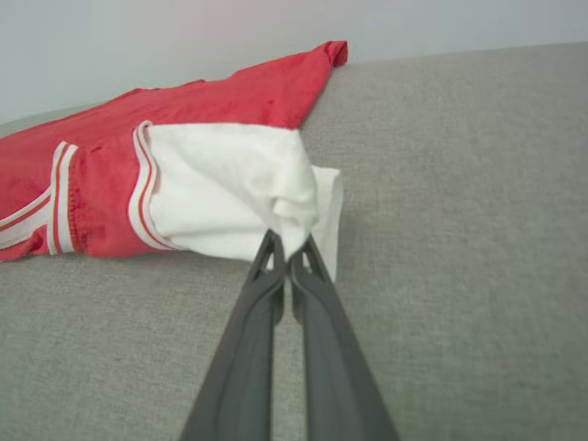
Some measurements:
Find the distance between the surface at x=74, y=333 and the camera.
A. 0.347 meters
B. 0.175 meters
B.
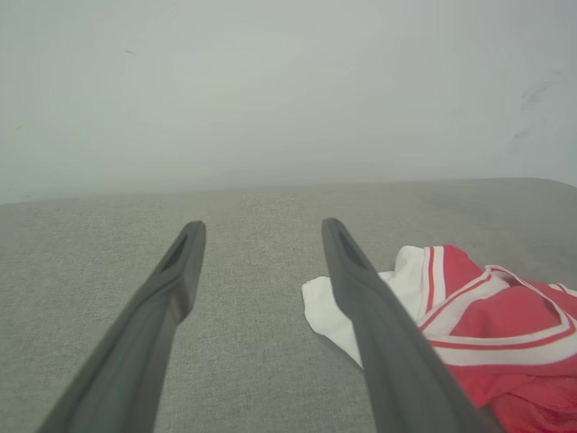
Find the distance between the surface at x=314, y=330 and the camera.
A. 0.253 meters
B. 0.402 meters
A.
